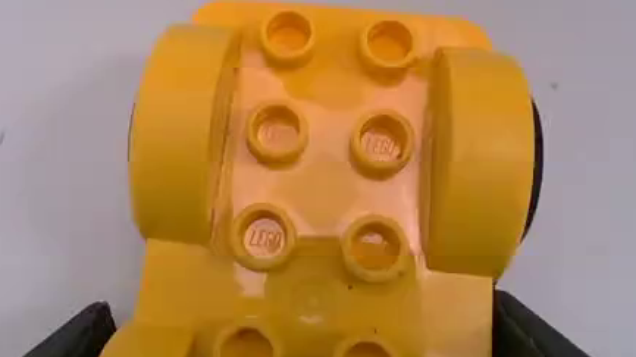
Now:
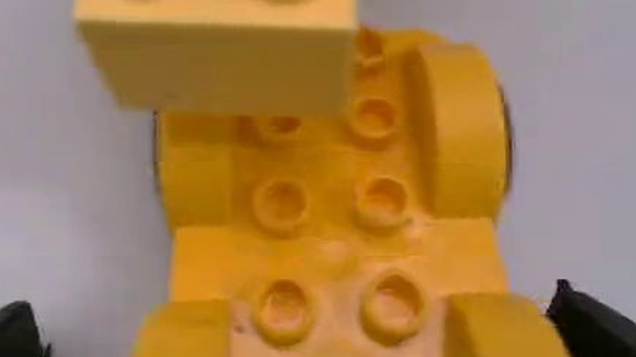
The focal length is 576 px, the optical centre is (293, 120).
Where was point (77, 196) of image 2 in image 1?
hidden
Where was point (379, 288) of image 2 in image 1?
moved
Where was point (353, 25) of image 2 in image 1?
moved
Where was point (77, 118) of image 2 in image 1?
hidden
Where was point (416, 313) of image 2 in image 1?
moved
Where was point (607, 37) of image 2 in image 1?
out of view
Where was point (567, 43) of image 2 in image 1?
out of view
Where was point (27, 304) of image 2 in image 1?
on the gripper
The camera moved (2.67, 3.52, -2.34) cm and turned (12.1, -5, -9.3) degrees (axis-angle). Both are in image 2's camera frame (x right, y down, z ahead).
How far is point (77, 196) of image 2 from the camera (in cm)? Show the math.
Same point in image 1: hidden, so can't triangulate
Estimated depth ~ 11.9 cm
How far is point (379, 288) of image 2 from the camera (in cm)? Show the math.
Same point in image 1: it moved, so can't triangulate
Estimated depth ~ 8.2 cm
